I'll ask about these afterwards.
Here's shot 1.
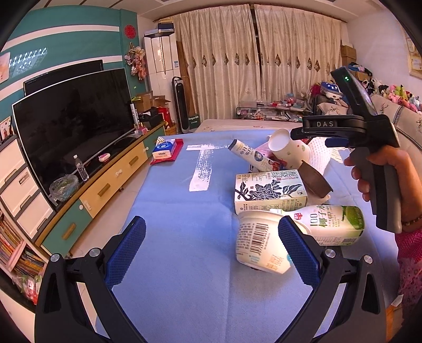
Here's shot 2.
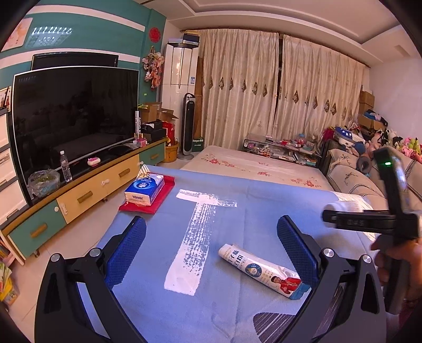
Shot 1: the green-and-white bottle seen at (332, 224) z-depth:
16cm
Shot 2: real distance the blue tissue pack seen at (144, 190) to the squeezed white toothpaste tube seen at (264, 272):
23cm
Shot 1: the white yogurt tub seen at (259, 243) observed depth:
14cm
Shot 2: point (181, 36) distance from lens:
182cm
